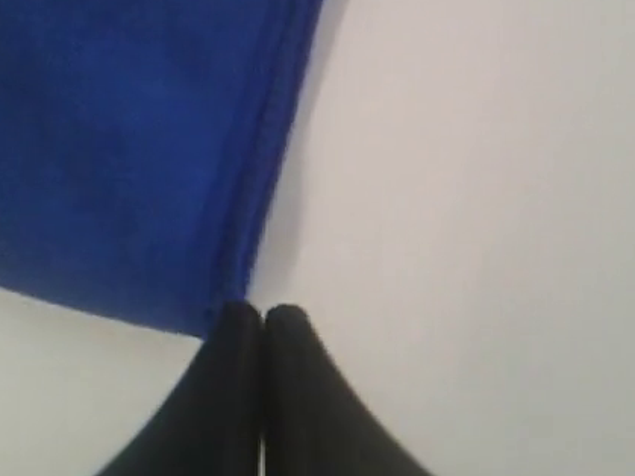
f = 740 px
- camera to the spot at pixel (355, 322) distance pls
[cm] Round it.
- 21 cm
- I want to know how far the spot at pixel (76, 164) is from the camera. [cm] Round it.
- 20 cm
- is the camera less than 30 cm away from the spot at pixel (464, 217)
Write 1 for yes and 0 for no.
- 1
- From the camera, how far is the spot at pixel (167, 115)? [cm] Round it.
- 20 cm
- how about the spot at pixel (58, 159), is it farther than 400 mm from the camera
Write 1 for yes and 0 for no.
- 0
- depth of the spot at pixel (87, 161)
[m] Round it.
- 0.20 m
